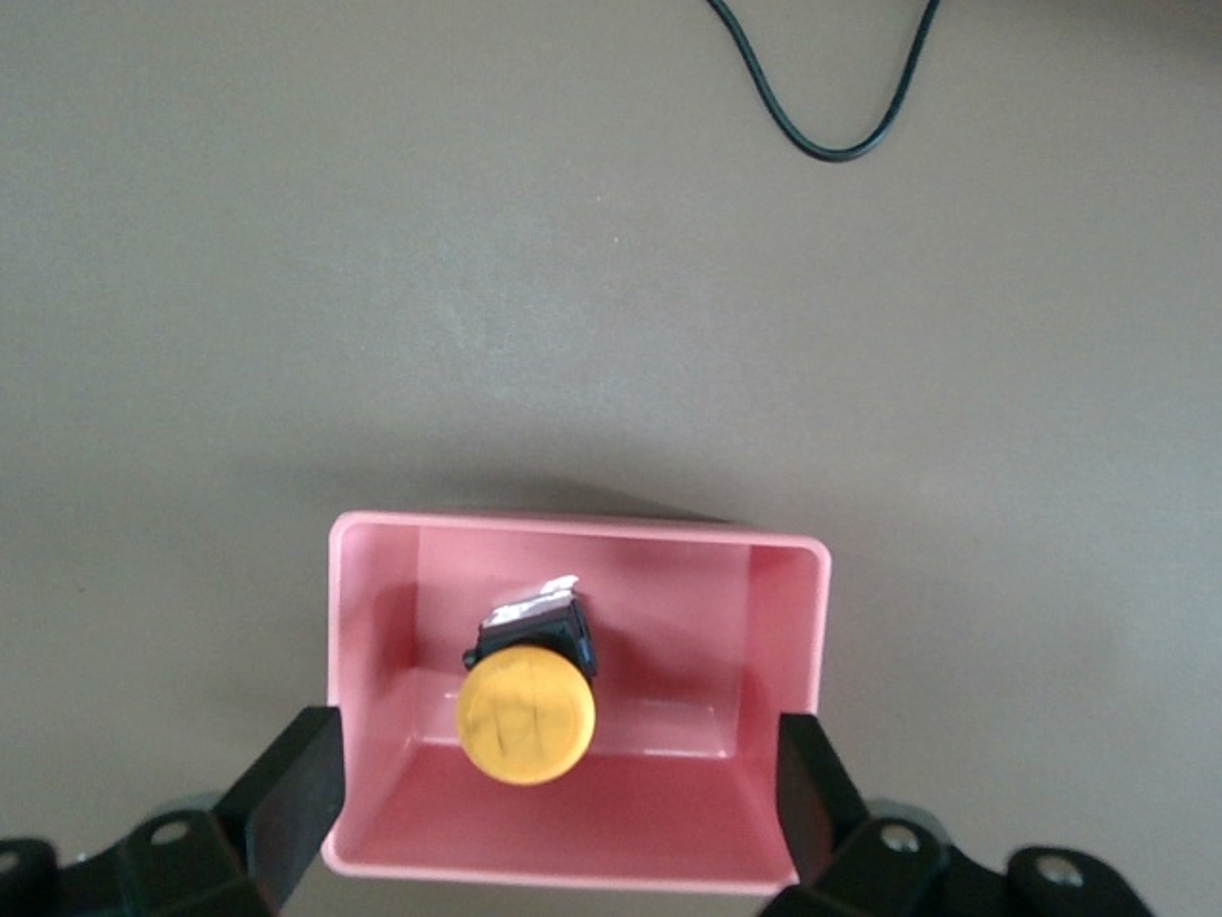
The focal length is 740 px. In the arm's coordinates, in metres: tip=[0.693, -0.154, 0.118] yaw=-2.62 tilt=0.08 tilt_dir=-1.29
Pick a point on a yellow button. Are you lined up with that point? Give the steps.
Yellow button: at (524, 702)
Where the gripper would land: (572, 669)
Offset right in the picture: about -0.014 m
Offset up in the picture: about -0.008 m
Picture right, in the arm's axes = (cos(yaw), sin(yaw)) = (cos(-2.62), sin(-2.62)) = (-0.867, -0.498)
Picture up, in the arm's axes = (-sin(yaw), cos(yaw)) = (0.498, -0.867)
Move = offset right * picture right + offset up * picture up = -0.014 * (-0.867, -0.498) + (-0.008) * (0.498, -0.867) = (0.008, 0.014) m
New position = tip + move = (0.693, -0.154) + (0.008, 0.014) = (0.701, -0.140) m
Length of the move = sqrt(0.008^2 + 0.014^2) = 0.016 m
Lined up (within 0.02 m)? 0.016 < 0.02, so yes
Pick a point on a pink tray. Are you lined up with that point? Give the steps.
Pink tray: at (707, 612)
Where the gripper would land: (572, 669)
Offset right in the picture: about 0.049 m
Offset up in the picture: about -0.003 m
Picture right, in the arm's axes = (cos(yaw), sin(yaw)) = (cos(-2.62), sin(-2.62)) = (-0.867, -0.498)
Picture up, in the arm's axes = (-sin(yaw), cos(yaw)) = (0.498, -0.867)
Move = offset right * picture right + offset up * picture up = 0.049 * (-0.867, -0.498) + (-0.003) * (0.498, -0.867) = (-0.044, -0.022) m
New position = tip + move = (0.693, -0.154) + (-0.044, -0.022) = (0.649, -0.176) m
Length of the move = sqrt((-0.044)^2 + (-0.022)^2) = 0.049 m
Lined up (within 0.02 m)? 0.049 >= 0.02, so no
